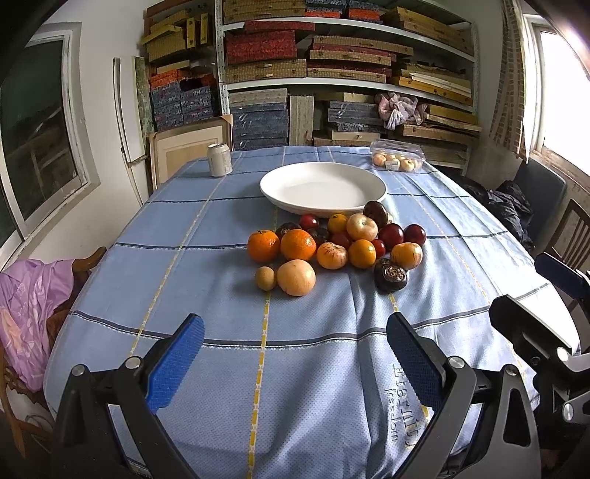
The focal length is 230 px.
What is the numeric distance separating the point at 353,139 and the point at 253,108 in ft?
2.359

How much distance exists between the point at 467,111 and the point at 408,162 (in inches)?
55.41

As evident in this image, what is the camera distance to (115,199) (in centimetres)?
110.2

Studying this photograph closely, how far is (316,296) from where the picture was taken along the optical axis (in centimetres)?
26.7

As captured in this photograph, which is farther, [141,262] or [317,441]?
[141,262]

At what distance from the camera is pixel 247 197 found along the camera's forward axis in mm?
475

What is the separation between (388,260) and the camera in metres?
0.280

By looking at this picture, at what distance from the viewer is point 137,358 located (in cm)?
6.4

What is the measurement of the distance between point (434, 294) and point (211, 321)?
28.0cm

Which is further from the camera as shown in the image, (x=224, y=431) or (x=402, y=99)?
(x=402, y=99)

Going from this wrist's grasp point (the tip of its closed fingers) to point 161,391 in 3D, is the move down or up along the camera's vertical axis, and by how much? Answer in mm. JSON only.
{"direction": "down", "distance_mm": 18}

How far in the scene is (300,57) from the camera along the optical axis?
108.2 centimetres

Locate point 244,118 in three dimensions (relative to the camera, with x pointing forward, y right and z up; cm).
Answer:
(133.7, -35.7, 90.6)

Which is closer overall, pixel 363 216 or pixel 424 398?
pixel 424 398

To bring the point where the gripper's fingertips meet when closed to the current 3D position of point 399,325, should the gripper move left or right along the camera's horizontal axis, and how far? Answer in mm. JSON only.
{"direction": "right", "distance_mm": 51}

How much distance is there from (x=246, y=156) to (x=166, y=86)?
126.4cm

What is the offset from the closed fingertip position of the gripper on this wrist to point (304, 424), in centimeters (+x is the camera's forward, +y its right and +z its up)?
(1.9, 0.7, -11.1)

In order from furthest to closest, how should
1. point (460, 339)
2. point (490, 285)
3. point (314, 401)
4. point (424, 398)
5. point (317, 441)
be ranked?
point (490, 285) → point (460, 339) → point (314, 401) → point (317, 441) → point (424, 398)

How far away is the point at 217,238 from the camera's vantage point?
365mm

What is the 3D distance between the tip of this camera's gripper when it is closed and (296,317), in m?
0.120

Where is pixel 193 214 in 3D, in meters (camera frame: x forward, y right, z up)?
(0.430, -0.212, 0.075)

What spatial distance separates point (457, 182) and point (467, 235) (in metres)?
1.334

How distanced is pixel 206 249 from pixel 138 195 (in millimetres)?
1467

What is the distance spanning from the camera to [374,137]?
1389 millimetres

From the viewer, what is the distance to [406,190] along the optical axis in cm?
49.8

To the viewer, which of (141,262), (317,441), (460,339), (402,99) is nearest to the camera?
(317,441)

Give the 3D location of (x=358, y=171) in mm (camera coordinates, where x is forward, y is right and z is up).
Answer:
(507, 149, 191)
